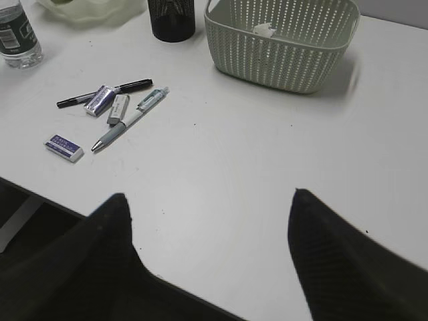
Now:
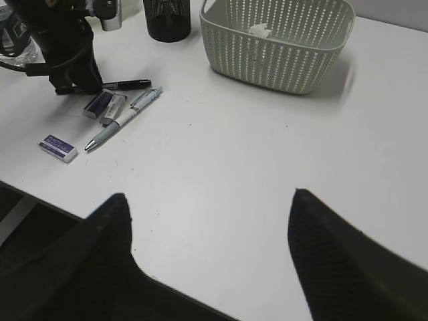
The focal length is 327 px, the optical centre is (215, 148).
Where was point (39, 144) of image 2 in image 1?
[45, 144]
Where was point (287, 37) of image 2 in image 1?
[291, 36]
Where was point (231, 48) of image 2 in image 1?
[236, 48]
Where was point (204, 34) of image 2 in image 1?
[209, 34]
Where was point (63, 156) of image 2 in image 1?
[69, 155]
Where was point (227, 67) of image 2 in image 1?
[231, 66]
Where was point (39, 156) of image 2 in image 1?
[44, 155]
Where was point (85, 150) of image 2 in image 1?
[92, 150]
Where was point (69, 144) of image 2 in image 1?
[75, 144]
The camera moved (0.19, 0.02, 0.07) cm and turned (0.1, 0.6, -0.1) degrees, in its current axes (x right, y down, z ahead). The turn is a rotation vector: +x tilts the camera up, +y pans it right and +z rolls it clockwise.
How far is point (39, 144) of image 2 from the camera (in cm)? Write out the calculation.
In image 1: (45, 144)
Lens distortion: small
Without the rotation = (45, 144) rotated by (-0.1, -0.6, 0.1) degrees = (41, 144)
Disparity in x = 41 - 39 = 2 px, too small to triangulate
Estimated depth ≈ 41.0 cm
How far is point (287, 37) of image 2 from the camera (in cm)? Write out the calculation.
In image 1: (291, 36)
Lens distortion: small
Without the rotation = (291, 36) rotated by (-0.1, -0.6, 0.1) degrees = (288, 37)
Disparity in x = 288 - 287 = 1 px, too small to triangulate
Estimated depth ≈ 56.0 cm
